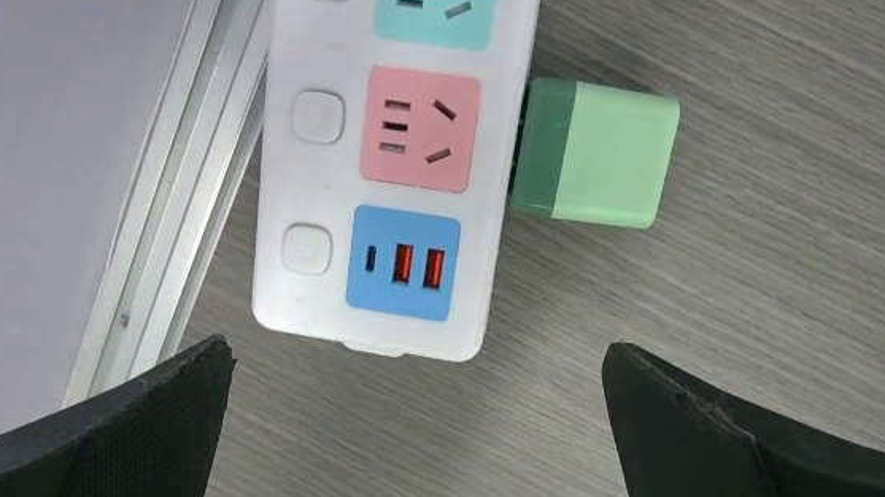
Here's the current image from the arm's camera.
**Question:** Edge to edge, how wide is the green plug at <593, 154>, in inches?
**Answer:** I'd estimate 1.8 inches.

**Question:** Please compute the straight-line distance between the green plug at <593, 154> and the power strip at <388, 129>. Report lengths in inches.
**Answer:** Best guess: 2.4 inches.

